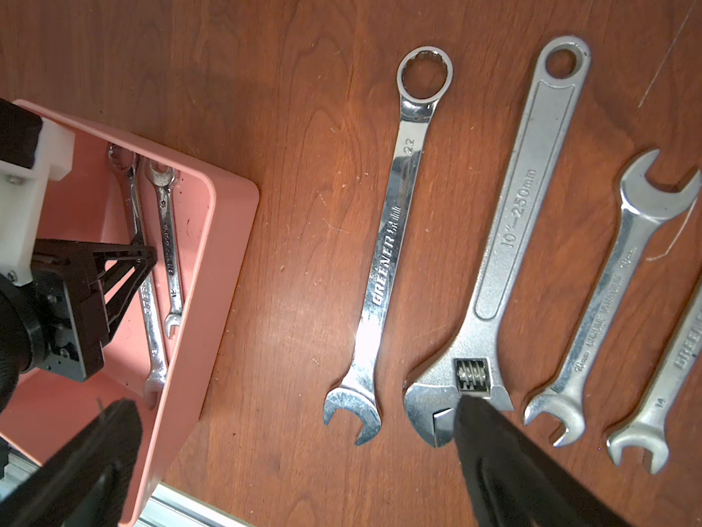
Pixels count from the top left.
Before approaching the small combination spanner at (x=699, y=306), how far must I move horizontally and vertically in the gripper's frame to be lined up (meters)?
0.212 meters right, 0.030 meters down
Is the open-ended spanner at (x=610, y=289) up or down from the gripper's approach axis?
Down
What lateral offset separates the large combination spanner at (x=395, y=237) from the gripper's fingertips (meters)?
0.057 meters right
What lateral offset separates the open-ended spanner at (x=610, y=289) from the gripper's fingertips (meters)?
0.174 meters right
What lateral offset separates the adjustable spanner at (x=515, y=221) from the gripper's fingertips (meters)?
0.123 meters right
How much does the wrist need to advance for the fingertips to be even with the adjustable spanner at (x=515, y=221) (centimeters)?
About 12.2 centimeters
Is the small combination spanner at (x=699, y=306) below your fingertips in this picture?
No
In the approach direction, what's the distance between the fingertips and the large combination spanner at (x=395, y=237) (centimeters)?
About 13.6 centimeters
